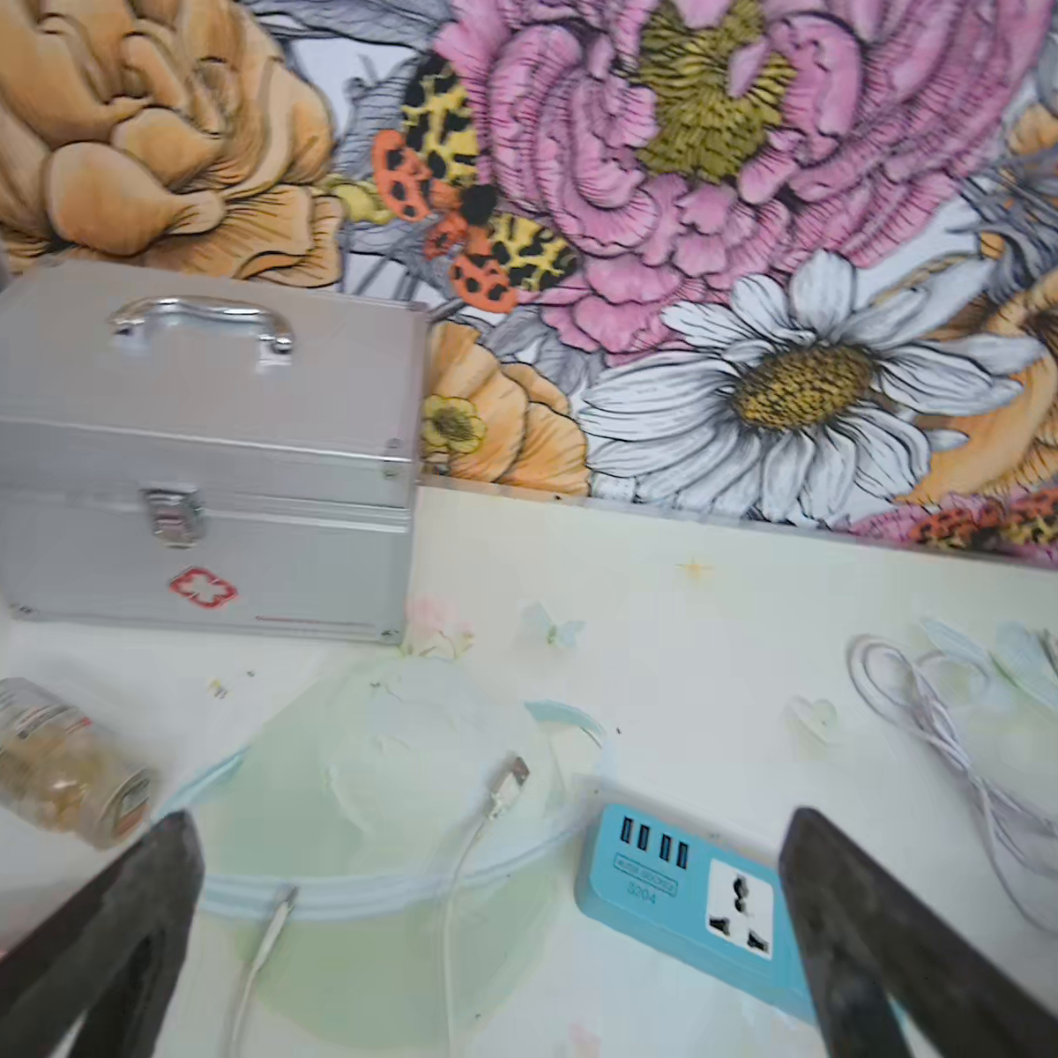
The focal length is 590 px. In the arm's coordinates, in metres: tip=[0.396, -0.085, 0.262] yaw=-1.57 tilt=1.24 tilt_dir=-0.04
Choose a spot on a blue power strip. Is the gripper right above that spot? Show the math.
Blue power strip: pixel (672, 890)
Spot straight below the gripper: (427, 1031)
Error right in the picture ≈ 0.125 m
Error up in the picture ≈ 0.055 m
Picture right, in the arm's axes = (cos(yaw), sin(yaw)) = (cos(-1.57), sin(-1.57)) = (0.001, -1.000)
Picture up, in the arm's axes = (-sin(yaw), cos(yaw)) = (1.000, 0.001)
Move = error right · picture right + error up · picture up = 0.125 · (0.001, -1.000) + 0.055 · (1.000, 0.001) = (0.055, -0.125) m
Target = tip + move = (0.396, -0.085) + (0.055, -0.125) = (0.451, -0.210) m
Length of the move = √(0.055² + (-0.125)²) = 0.137 m
Lined up (within 0.02 m)? 0.137 ≥ 0.02, so no
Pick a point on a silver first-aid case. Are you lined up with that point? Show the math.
Silver first-aid case: pixel (155, 435)
Spot straight below the gripper: (427, 1031)
Error right in the picture ≈ -0.153 m
Error up in the picture ≈ 0.191 m
Picture right, in the arm's axes = (cos(yaw), sin(yaw)) = (cos(-1.57), sin(-1.57)) = (0.001, -1.000)
Picture up, in the arm's axes = (-sin(yaw), cos(yaw)) = (1.000, 0.001)
Move = error right · picture right + error up · picture up = -0.153 · (0.001, -1.000) + 0.191 · (1.000, 0.001) = (0.191, 0.153) m
Target = tip + move = (0.396, -0.085) + (0.191, 0.153) = (0.587, 0.068) m
Length of the move = √(0.191² + 0.153²) = 0.245 m
Lined up (within 0.02 m)? 0.245 ≥ 0.02, so no
